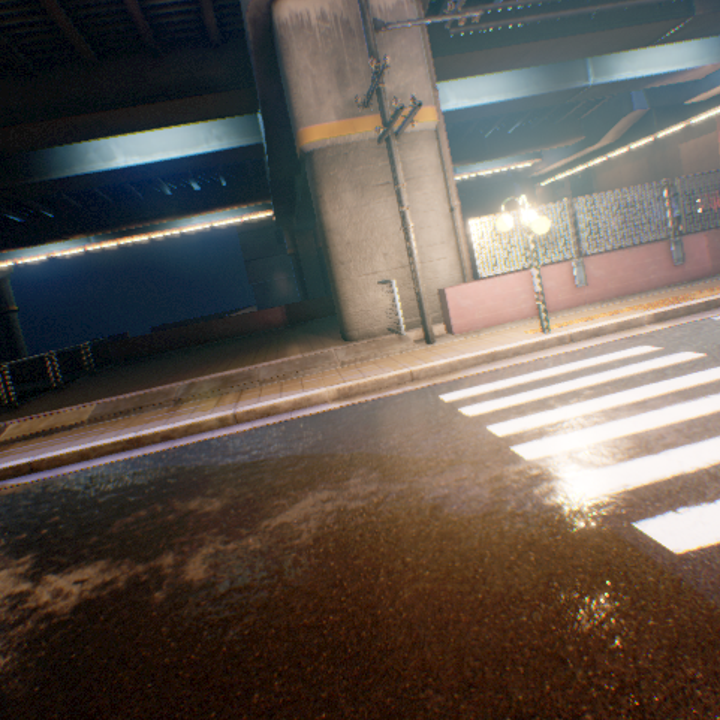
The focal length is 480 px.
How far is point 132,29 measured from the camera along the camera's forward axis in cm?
1212

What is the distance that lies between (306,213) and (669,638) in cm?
3071

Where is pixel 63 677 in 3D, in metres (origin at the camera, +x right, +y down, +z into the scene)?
(-1.66, 1.75, 2.77)

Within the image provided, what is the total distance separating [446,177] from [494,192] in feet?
154

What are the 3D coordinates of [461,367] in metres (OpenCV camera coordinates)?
(1.64, 0.09, 7.83)

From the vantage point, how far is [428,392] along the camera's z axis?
698 centimetres

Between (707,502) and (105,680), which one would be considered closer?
(105,680)

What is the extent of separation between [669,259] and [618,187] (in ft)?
115

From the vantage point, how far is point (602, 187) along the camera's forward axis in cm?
4158

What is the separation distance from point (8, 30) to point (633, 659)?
54.8ft

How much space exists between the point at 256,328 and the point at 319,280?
21865 millimetres

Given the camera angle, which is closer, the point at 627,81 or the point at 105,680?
the point at 105,680

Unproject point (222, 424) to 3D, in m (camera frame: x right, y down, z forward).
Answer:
(-2.11, 0.95, 7.36)

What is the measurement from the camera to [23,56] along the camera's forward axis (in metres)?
12.2

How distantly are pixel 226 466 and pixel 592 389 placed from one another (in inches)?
171

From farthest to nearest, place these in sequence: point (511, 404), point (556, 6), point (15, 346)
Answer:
point (15, 346) → point (556, 6) → point (511, 404)

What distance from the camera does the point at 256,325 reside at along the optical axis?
65.0 ft

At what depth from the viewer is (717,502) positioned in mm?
3139

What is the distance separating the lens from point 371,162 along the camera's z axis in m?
10.6

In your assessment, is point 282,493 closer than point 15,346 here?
Yes

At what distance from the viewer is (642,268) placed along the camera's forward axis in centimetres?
1041

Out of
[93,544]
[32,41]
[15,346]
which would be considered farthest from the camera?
[15,346]

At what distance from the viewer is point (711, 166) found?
3129cm
